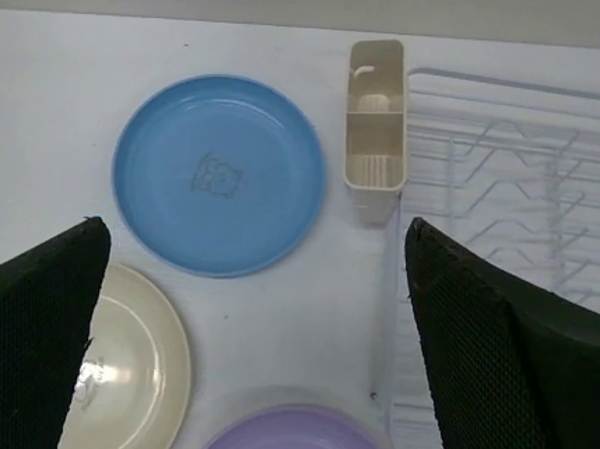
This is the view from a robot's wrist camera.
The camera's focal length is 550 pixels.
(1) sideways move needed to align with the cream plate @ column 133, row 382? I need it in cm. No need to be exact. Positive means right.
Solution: -12
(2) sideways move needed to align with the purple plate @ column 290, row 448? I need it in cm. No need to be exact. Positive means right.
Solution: 2
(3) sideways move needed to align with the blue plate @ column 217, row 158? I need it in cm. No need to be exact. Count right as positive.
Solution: -5
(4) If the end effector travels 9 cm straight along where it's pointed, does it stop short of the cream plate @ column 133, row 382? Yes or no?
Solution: no
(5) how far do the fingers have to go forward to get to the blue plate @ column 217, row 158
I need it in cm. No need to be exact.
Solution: 26
